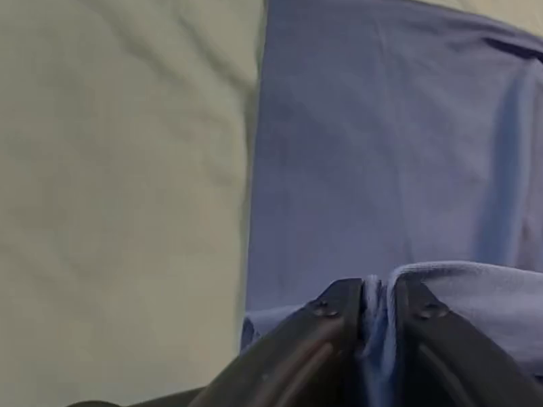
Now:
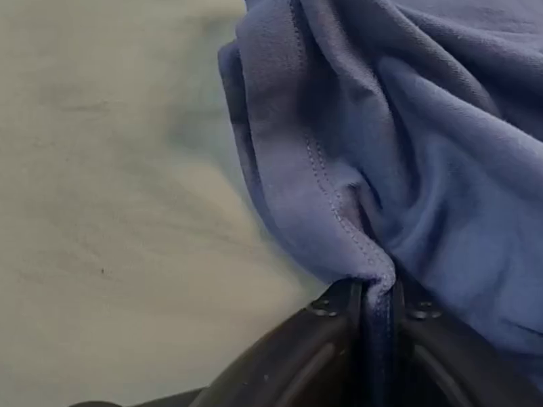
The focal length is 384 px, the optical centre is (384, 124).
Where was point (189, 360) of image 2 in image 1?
[213, 309]
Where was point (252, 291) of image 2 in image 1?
[247, 272]
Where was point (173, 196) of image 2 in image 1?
[200, 222]
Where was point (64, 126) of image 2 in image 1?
[116, 173]
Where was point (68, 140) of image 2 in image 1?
[120, 183]
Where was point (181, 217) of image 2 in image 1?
[205, 233]
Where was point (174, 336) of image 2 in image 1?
[204, 297]
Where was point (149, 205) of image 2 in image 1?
[185, 226]
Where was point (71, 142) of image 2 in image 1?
[123, 185]
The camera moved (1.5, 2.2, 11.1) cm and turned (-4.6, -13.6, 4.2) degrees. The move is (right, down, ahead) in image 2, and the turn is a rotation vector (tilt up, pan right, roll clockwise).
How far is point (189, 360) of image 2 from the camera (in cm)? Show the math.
Same point in image 1: (213, 309)
Lens distortion: too large to triangulate
Depth by eye ≈ 8.2 cm
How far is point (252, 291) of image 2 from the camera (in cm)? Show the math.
Same point in image 1: (247, 272)
Lens distortion: too large to triangulate
Depth by eye ≈ 9.4 cm
